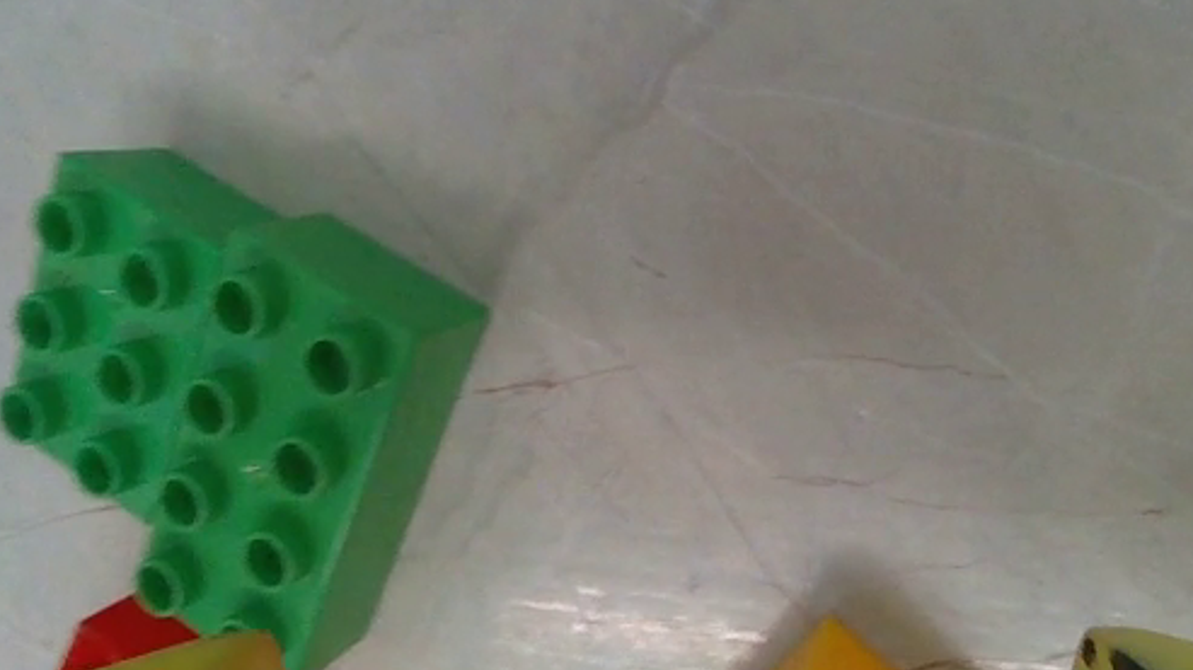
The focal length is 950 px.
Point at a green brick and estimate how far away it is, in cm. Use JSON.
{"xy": [131, 223], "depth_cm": 13.3}
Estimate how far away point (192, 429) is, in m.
0.131
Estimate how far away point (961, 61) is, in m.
0.109
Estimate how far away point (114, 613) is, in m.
0.150
